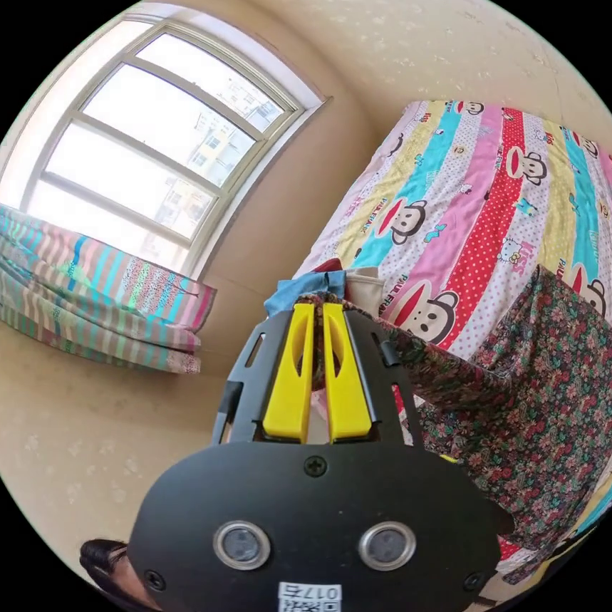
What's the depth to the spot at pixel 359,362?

Approximately 7.9 centimetres.

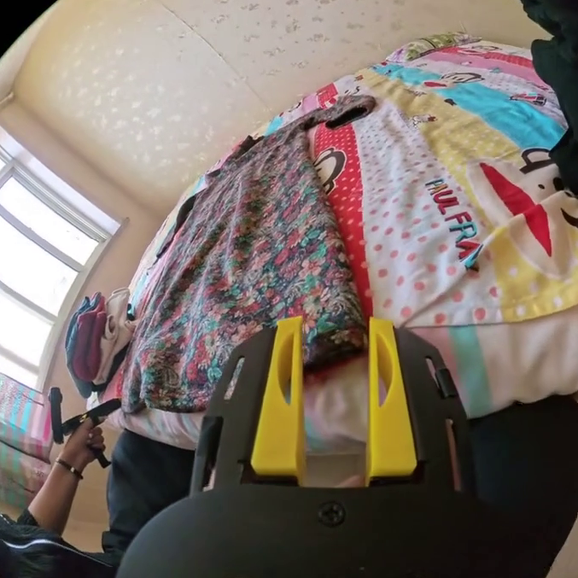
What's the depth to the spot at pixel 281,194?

Approximately 45.9 centimetres.

